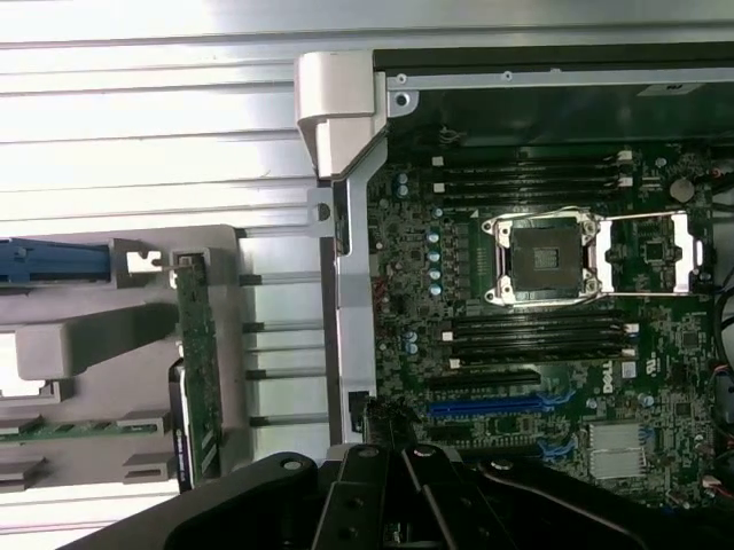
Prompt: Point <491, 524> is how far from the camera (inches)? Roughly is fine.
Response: 3 in

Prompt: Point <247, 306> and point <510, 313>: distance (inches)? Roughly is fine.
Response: 9 in

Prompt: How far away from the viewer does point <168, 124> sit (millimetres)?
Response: 370 mm

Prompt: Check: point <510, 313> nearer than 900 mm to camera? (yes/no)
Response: Yes

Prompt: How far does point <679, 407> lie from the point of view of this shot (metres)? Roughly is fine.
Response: 0.37 m

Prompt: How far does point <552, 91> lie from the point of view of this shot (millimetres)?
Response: 222 mm

